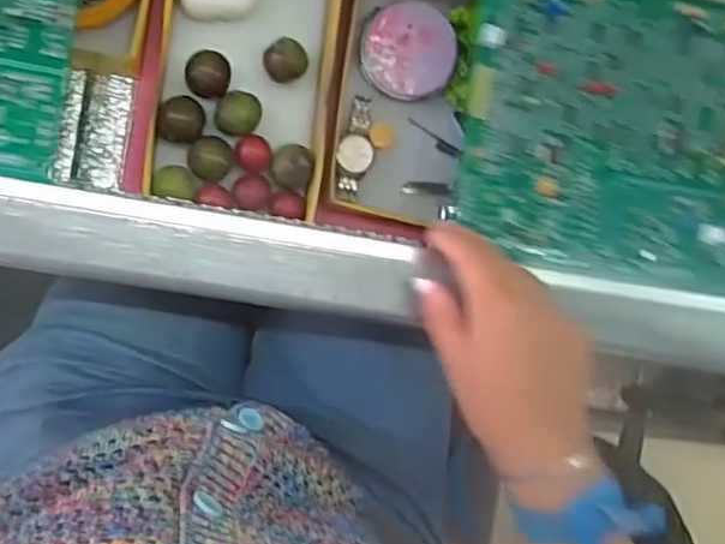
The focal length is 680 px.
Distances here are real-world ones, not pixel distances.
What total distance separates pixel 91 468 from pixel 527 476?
0.24 m

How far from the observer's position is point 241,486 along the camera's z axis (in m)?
0.37

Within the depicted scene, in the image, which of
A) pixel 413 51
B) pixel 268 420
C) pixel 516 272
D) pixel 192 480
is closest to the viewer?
pixel 192 480

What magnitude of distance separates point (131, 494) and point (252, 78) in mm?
285

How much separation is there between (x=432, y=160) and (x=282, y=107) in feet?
0.39

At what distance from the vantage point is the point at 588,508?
1.167ft

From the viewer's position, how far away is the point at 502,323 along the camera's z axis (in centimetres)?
37.4

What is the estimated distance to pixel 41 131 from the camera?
1.200ft

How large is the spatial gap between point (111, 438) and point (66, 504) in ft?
0.27

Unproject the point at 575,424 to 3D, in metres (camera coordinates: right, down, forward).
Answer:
(0.105, 0.077, 0.366)

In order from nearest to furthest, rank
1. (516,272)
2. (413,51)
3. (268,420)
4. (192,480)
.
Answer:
1. (192,480)
2. (516,272)
3. (268,420)
4. (413,51)

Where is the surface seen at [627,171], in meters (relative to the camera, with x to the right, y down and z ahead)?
(0.167, -0.066, 0.469)

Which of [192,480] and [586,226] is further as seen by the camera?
[586,226]

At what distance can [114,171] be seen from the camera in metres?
0.47

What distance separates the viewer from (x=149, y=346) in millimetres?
517

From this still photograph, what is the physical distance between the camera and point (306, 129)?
482 mm

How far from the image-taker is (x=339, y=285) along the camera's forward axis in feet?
1.32

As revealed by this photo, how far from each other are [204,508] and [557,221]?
0.898ft

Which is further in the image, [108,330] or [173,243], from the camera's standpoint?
[108,330]

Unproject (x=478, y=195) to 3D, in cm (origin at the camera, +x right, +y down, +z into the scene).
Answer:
(6.9, -4.8, 43.6)

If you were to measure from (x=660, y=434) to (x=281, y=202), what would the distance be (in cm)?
55.7

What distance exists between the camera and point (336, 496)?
1.382 feet

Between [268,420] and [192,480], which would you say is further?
[268,420]
